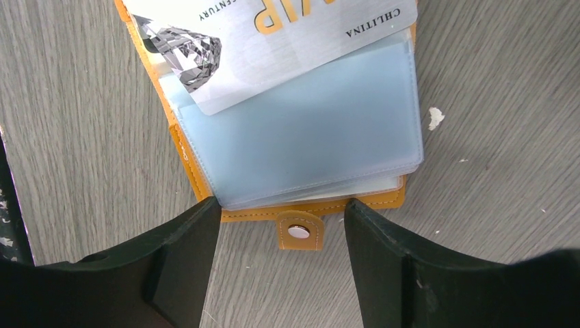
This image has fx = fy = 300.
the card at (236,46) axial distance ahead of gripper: 13 mm
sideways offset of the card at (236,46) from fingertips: 14 mm to the left
